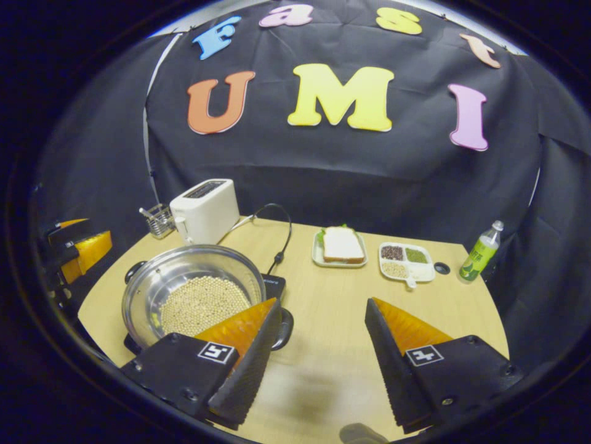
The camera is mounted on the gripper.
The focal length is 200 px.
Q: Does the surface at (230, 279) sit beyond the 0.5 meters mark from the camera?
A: Nope.
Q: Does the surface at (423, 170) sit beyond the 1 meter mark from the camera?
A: Nope.
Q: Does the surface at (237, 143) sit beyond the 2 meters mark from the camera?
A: Nope.
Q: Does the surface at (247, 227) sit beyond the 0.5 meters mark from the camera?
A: Yep.
